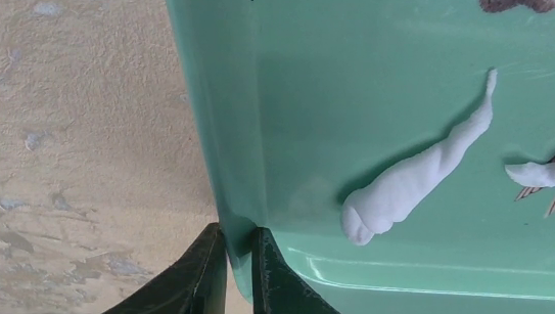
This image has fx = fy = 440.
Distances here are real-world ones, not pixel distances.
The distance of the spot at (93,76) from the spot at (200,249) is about 5 centimetres.
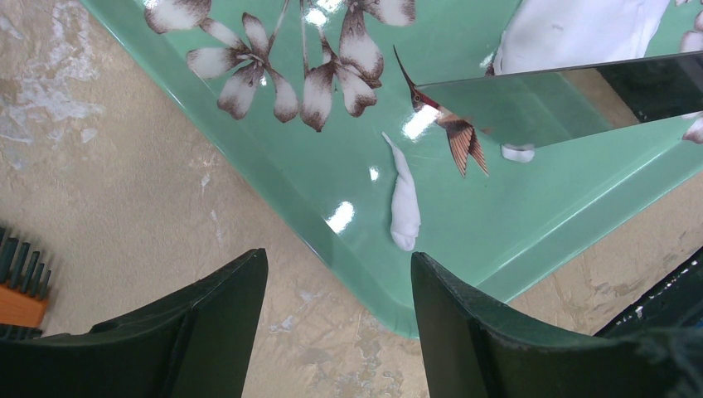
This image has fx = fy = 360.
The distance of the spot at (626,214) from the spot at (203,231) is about 24 centimetres.
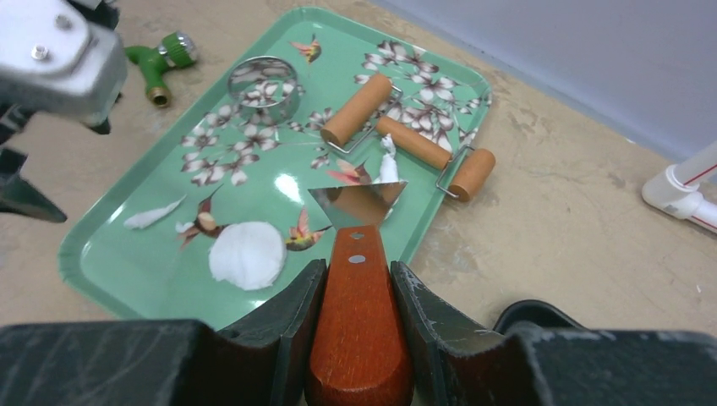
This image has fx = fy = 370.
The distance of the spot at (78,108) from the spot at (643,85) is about 54 centimetres.
